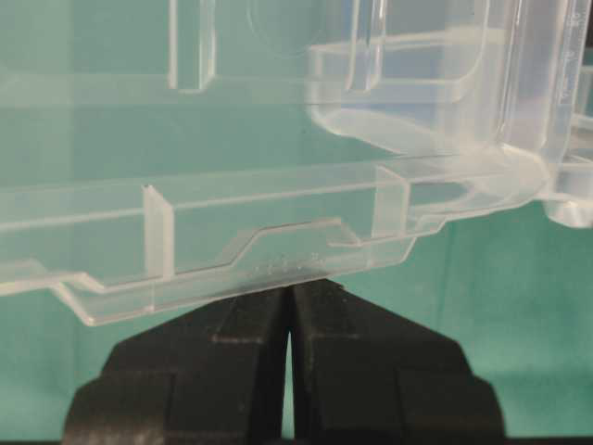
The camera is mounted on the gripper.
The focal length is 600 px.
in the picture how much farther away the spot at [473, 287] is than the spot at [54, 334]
~9.0cm
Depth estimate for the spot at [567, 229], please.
~44.5cm
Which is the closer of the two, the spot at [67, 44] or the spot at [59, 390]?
the spot at [67, 44]
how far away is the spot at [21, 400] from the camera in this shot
~34.6cm
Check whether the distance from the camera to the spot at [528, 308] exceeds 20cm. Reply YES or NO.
YES
